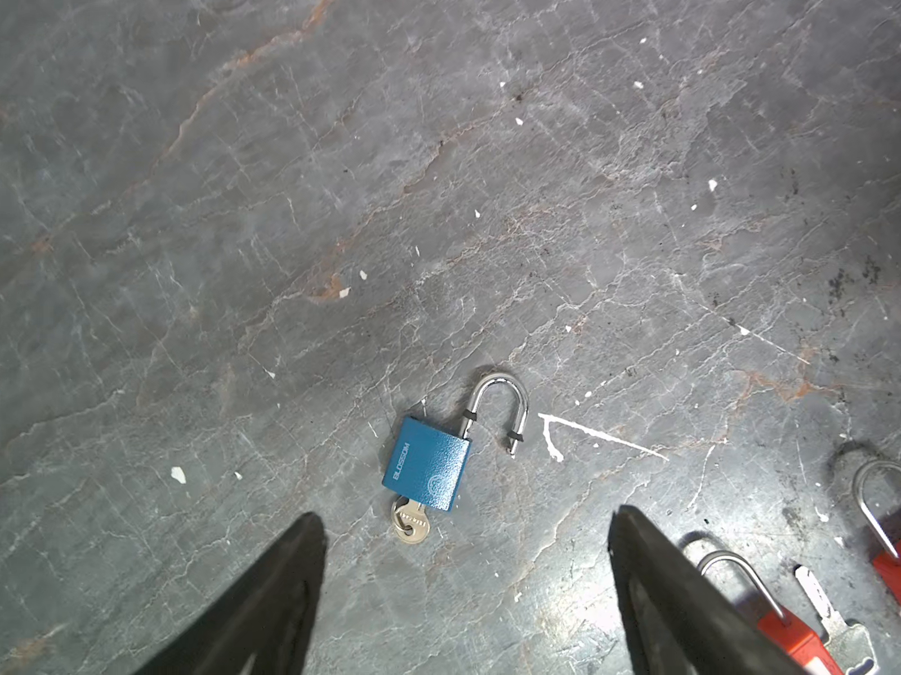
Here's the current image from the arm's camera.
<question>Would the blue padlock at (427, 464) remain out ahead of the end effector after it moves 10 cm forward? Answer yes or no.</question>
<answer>No</answer>
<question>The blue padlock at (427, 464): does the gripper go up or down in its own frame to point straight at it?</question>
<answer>Move down.</answer>
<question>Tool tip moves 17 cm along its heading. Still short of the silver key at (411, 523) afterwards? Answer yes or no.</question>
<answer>No</answer>
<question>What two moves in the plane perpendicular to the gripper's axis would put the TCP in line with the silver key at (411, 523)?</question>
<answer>Move 2.8 cm left and 9.1 cm down.</answer>
